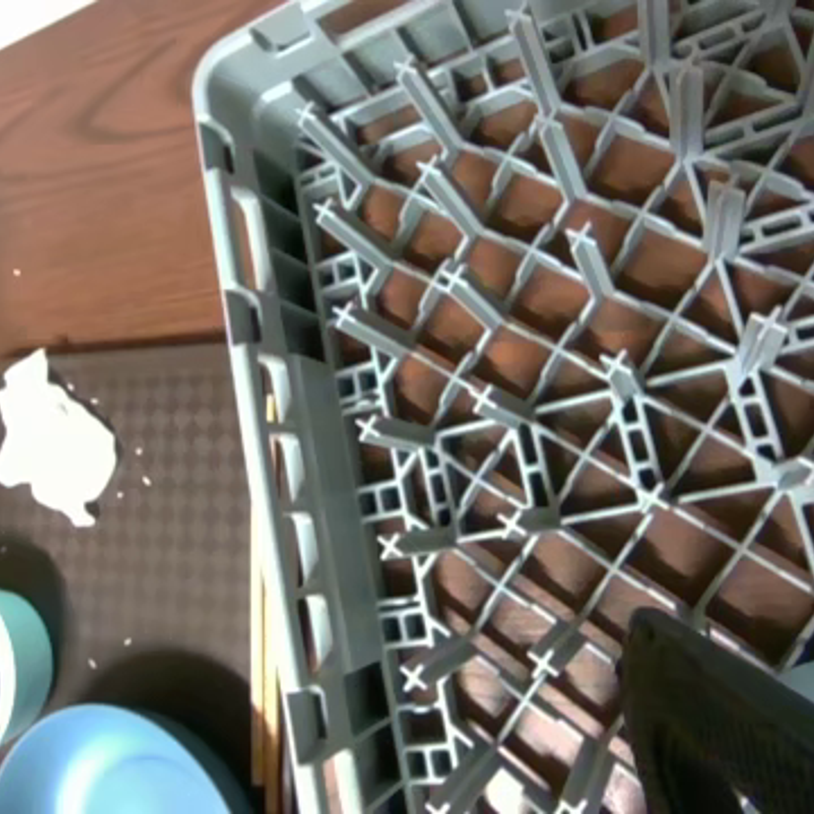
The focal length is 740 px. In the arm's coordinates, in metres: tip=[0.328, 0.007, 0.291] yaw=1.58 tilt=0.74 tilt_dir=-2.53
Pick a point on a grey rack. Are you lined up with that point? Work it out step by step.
Grey rack: at (489, 349)
Going straight down, the gripper lands at: (594, 564)
Error right in the picture ≈ -0.047 m
Error up in the picture ≈ 0.110 m
Picture right, in the arm's axes = (cos(yaw), sin(yaw)) = (cos(1.58), sin(1.58)) = (-0.009, 1.000)
Picture up, in the arm's axes = (-sin(yaw), cos(yaw)) = (-1.000, -0.009)
Move = error right * picture right + error up * picture up = -0.047 * (-0.009, 1.000) + 0.110 * (-1.000, -0.009) = (-0.110, -0.048) m
New position = tip + move = (0.328, 0.007) + (-0.110, -0.048) = (0.218, -0.041) m
Length of the move = sqrt((-0.110)^2 + (-0.048)^2) = 0.120 m
Lined up (within 0.02 m)? 0.120 >= 0.02, so no
